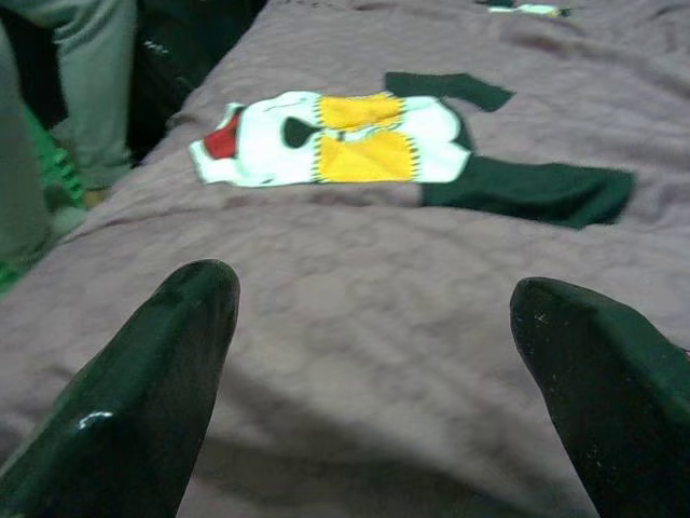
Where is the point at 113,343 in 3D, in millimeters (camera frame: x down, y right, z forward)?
(13, -34, 65)

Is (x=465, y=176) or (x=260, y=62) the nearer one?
(x=465, y=176)

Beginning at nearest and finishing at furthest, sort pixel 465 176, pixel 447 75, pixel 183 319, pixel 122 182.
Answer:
pixel 183 319
pixel 465 176
pixel 122 182
pixel 447 75

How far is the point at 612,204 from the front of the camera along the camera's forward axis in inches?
8.48

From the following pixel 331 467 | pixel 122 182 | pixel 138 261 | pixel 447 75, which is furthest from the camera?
pixel 447 75

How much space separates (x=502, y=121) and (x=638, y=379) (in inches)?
10.80

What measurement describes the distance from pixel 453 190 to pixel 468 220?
0.175 ft

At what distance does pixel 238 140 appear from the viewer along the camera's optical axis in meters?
0.307

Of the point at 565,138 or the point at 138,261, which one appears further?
the point at 565,138

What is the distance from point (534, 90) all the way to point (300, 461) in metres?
0.330

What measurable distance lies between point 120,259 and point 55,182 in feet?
3.223

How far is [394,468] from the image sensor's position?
133 mm

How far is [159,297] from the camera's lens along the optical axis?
0.254 ft

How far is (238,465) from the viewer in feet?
0.474

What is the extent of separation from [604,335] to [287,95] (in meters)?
0.342

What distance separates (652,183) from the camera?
9.18 inches

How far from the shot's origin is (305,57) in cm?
44.5

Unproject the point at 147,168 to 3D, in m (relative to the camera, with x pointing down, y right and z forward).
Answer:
(-0.059, -0.134, 0.298)

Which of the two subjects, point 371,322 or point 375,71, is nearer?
point 371,322

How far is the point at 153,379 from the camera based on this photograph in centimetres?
6.0

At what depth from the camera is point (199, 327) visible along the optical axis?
0.252ft

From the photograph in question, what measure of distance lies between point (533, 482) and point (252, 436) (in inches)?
3.32

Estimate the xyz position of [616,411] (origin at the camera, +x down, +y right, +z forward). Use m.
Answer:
(0.023, 0.041, 0.066)
